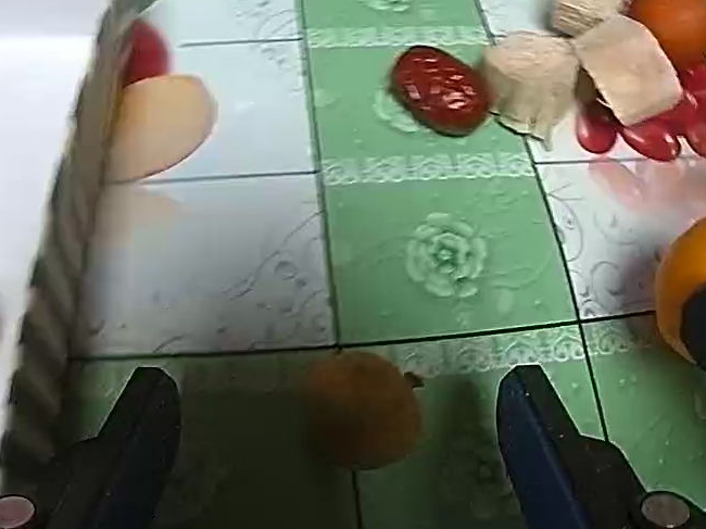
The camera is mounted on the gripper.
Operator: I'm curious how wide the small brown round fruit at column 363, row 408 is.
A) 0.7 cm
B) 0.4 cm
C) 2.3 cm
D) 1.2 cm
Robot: C)
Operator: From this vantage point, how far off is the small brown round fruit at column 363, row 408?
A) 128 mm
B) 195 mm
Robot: A)
